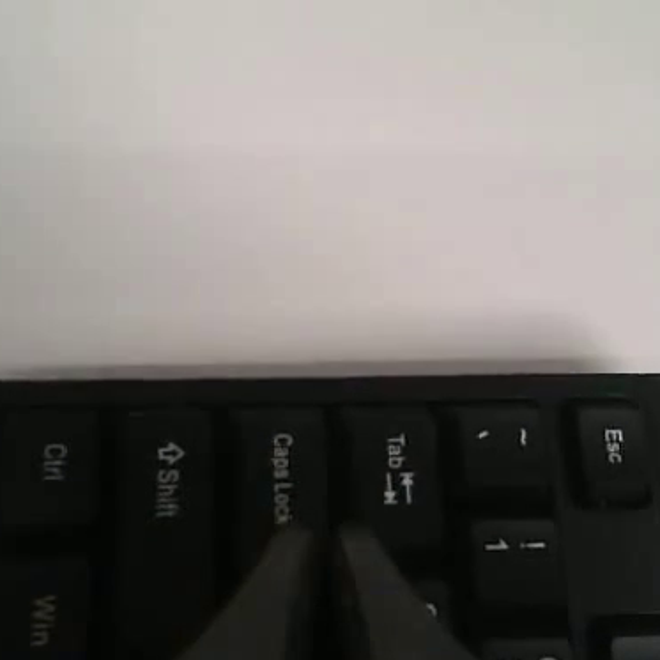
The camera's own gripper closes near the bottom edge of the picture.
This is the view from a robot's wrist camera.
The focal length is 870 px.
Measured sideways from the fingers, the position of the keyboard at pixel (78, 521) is 3.9 cm left.
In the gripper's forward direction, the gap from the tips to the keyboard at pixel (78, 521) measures 2.3 cm.
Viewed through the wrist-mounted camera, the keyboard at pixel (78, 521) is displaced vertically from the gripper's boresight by 0.5 cm up.
